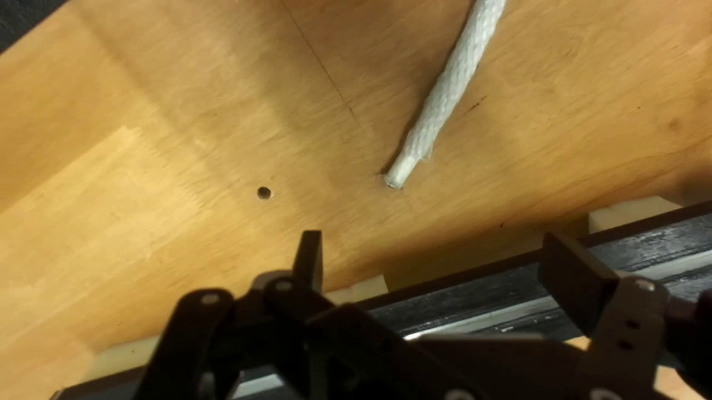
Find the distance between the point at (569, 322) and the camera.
It's 10.6 in away.

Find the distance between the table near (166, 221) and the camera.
It's 11.1 in away.

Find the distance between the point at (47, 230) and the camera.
It's 11.0 in away.

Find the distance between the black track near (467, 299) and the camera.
It's 10.1 in away.

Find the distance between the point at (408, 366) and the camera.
It's 3.0 in away.

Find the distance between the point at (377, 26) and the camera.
It's 9.6 in away.

